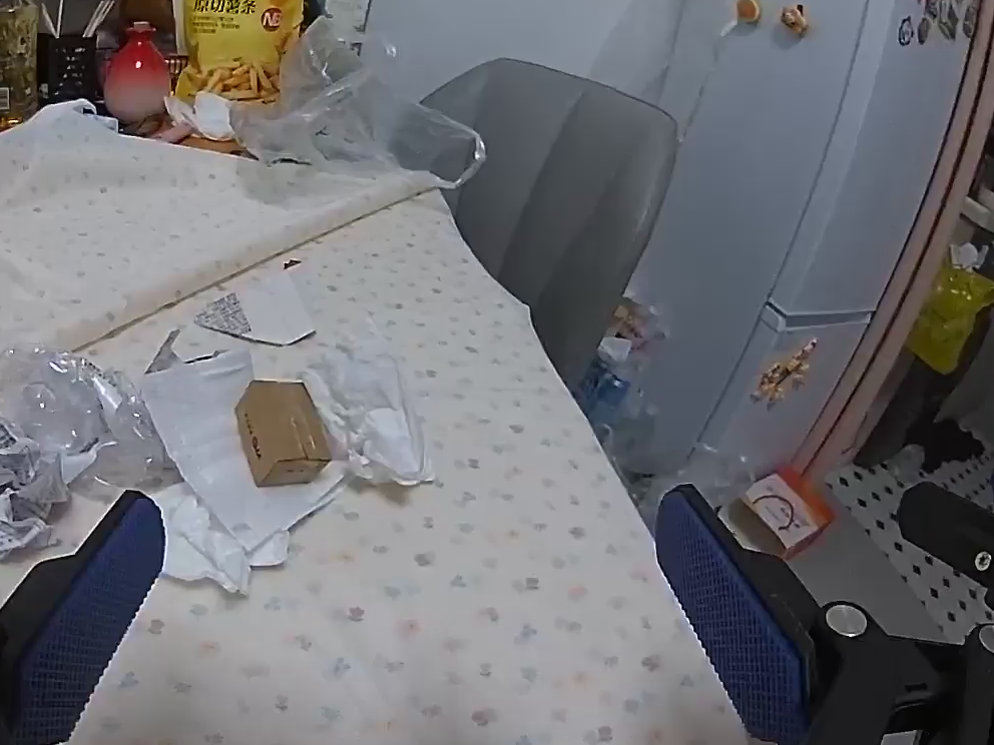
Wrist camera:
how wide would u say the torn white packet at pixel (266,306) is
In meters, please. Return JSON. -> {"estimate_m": 0.044}
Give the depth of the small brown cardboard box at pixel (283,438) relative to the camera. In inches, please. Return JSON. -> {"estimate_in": 11.2}
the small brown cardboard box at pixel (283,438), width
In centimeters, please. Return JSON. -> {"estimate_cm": 3.9}
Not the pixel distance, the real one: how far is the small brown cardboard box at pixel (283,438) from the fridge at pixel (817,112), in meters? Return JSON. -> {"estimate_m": 1.104}
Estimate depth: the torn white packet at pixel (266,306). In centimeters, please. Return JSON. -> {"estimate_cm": 41.1}
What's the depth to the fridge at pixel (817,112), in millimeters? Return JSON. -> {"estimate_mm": 897}
